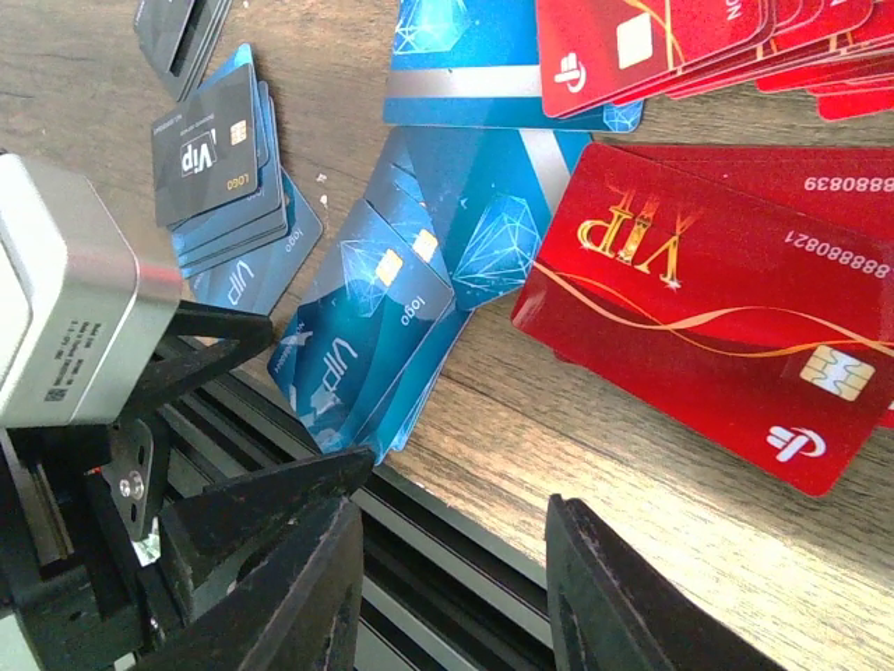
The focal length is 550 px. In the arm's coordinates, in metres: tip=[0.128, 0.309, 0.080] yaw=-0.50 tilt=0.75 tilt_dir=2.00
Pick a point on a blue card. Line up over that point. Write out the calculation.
Blue card: at (464, 55)
Spot straight below the gripper: (600, 457)
Error right in the picture ≈ -0.040 m
Error up in the picture ≈ 0.118 m
Picture right, in the arm's axes = (cos(yaw), sin(yaw)) = (cos(-0.50), sin(-0.50)) = (0.878, -0.479)
Picture up, in the arm's axes = (-sin(yaw), cos(yaw)) = (0.479, 0.878)
Move = error right * picture right + error up * picture up = -0.040 * (0.878, -0.479) + 0.118 * (0.479, 0.878) = (0.021, 0.123) m
Goal = tip + move = (0.128, 0.309) + (0.021, 0.123) = (0.149, 0.432) m
Distance to move = sqrt(0.021^2 + 0.123^2) = 0.125 m
Lined up before the move (within 0.02 m)? 0.125 >= 0.02, so no
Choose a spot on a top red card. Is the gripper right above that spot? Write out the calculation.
Top red card: at (601, 48)
Spot straight below the gripper: (600, 457)
Error right in the picture ≈ 0.005 m
Error up in the picture ≈ 0.106 m
Picture right, in the arm's axes = (cos(yaw), sin(yaw)) = (cos(-0.50), sin(-0.50)) = (0.878, -0.479)
Picture up, in the arm's axes = (-sin(yaw), cos(yaw)) = (0.479, 0.878)
Move = error right * picture right + error up * picture up = 0.005 * (0.878, -0.479) + 0.106 * (0.479, 0.878) = (0.055, 0.091) m
Goal = tip + move = (0.128, 0.309) + (0.055, 0.091) = (0.183, 0.400) m
Distance to move = sqrt(0.055^2 + 0.091^2) = 0.106 m
Lined up (within 0.02 m)? 0.106 >= 0.02, so no
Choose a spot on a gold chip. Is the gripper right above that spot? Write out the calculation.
Gold chip: at (840, 373)
Spot straight below the gripper: (600, 457)
Error right in the picture ≈ 0.054 m
Error up in the picture ≈ 0.026 m
Picture right, in the arm's axes = (cos(yaw), sin(yaw)) = (cos(-0.50), sin(-0.50)) = (0.878, -0.479)
Picture up, in the arm's axes = (-sin(yaw), cos(yaw)) = (0.479, 0.878)
Move = error right * picture right + error up * picture up = 0.054 * (0.878, -0.479) + 0.026 * (0.479, 0.878) = (0.060, -0.003) m
Goal = tip + move = (0.128, 0.309) + (0.060, -0.003) = (0.188, 0.306) m
Distance to move = sqrt(0.060^2 + (-0.003)^2) = 0.060 m
Lined up (within 0.02 m)? 0.060 >= 0.02, so no
